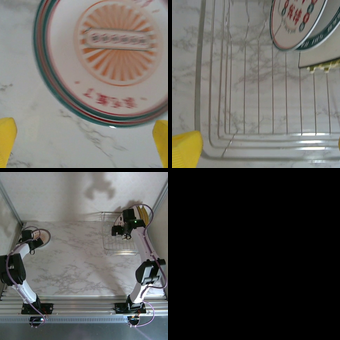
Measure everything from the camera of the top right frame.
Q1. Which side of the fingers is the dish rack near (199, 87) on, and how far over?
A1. left by 6.6 inches

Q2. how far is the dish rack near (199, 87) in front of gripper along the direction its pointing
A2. 8.6 inches

